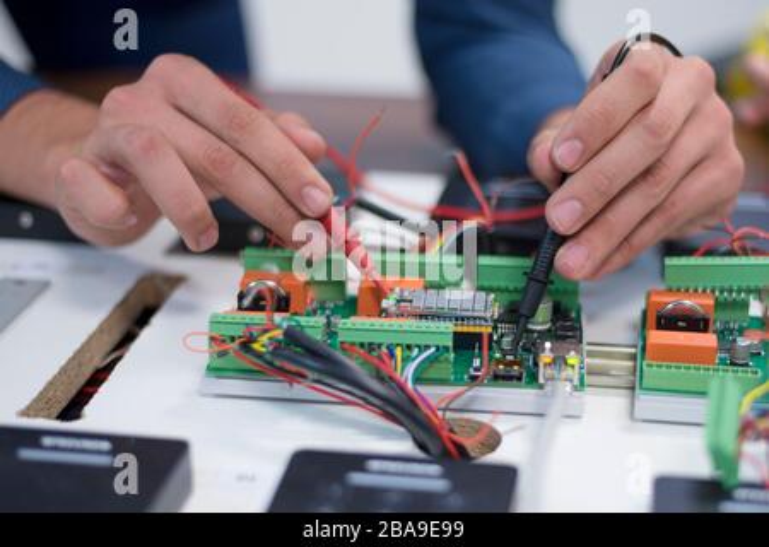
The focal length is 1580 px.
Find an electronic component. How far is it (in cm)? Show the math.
Pixel: (410, 332)
Edge pixels: (212, 325), (581, 335)
Size in pixels = √((581 − 212)² + (335 − 325)²) = 369 px
True size ≈ 16.3 cm
Distance = focal length × true size ÷ size in pixels = 1580 × 16.3 ÷ 369 = 69.8 cm
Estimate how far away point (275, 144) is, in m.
0.727
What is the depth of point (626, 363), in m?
0.720
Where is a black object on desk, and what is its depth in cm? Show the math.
Pixel: (392, 486)
Edge pixels: (281, 482), (515, 486)
Size in pixels = √((515 − 281)² + (486 − 482)²) = 234 px
True size ≈ 9.1 cm
Distance = focal length × true size ÷ size in pixels = 1580 × 9.1 ÷ 234 = 61.4 cm
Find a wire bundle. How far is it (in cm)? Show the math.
Pixel: (354, 380)
Edge pixels: (211, 339), (487, 431)
Size in pixels = √((487 − 211)² + (431 − 339)²) = 291 px
True size ≈ 12.2 cm
Distance = focal length × true size ÷ size in pixels = 1580 × 12.2 ÷ 291 = 66.2 cm
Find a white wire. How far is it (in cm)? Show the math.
Pixel: (542, 448)
Edge pixels: (525, 511), (561, 380)
Size in pixels = √((561 − 525)² + (511 − 380)²) = 136 px
True size ≈ 5.5 cm
Distance = focal length × true size ÷ size in pixels = 1580 × 5.5 ÷ 136 = 63.9 cm
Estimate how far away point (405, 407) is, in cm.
65.1
